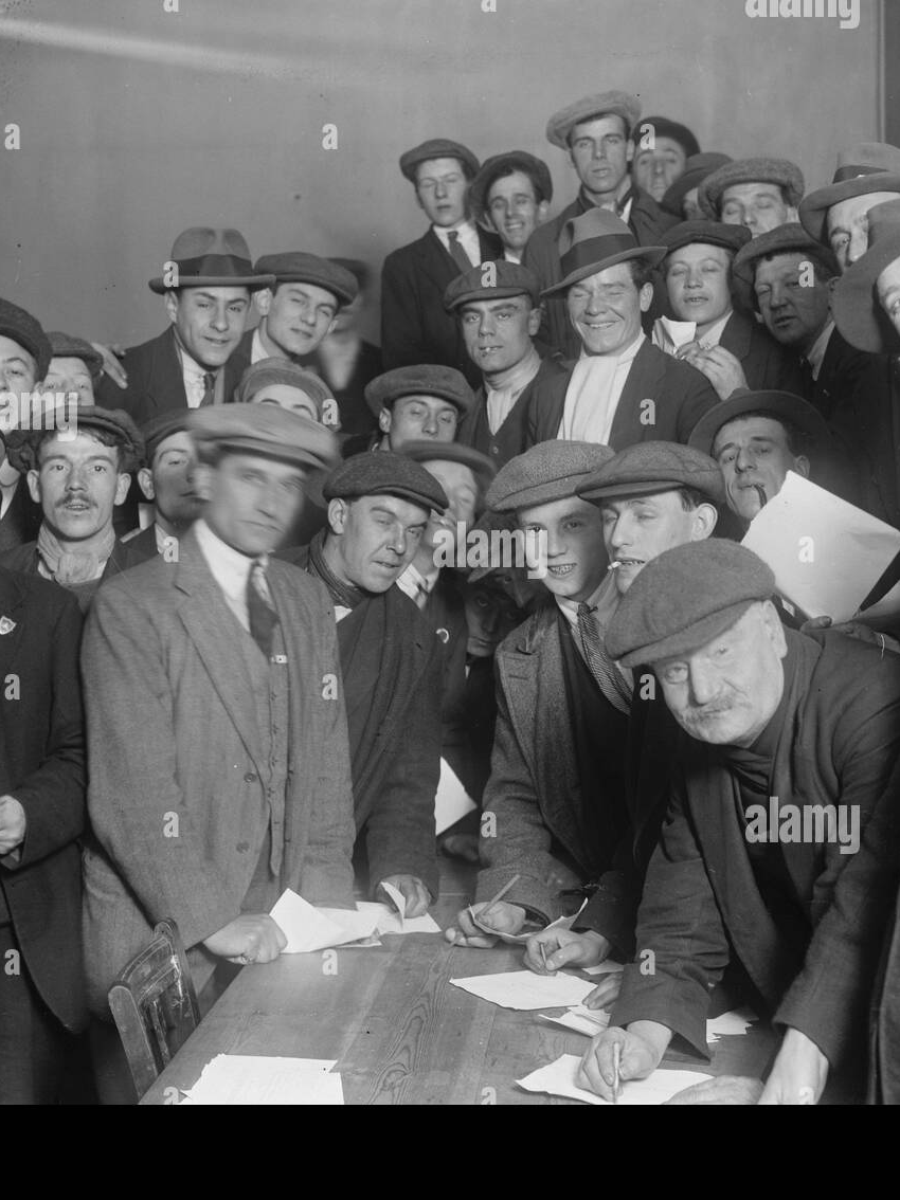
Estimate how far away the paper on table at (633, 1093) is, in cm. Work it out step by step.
Endpoints: (517, 1084), (710, 1076)
Real size ~ 34.2 cm
Apparent size = sqrt((710 - 517)**2 + (1084 - 1076)**2) = 193 px
Focal length ~ 1430 px
Depth = focal length * real size / apparent size = 1430 * 34.2 / 193 = 253.4 cm
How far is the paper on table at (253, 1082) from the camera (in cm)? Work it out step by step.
Endpoints: (182, 1093), (343, 1093)
Real size ~ 28.2 cm
Apparent size = 343 - 182 = 161 px
Depth = focal length * real size / apparent size = 1430 * 28.2 / 161 = 250.5 cm
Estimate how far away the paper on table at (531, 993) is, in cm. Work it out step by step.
Endpoints: (449, 982), (591, 991)
Real size ~ 29.8 cm
Apparent size = sqrt((591 - 449)**2 + (991 - 982)**2) = 142 px
Depth = focal length * real size / apparent size = 1430 * 29.8 / 142 = 300.1 cm
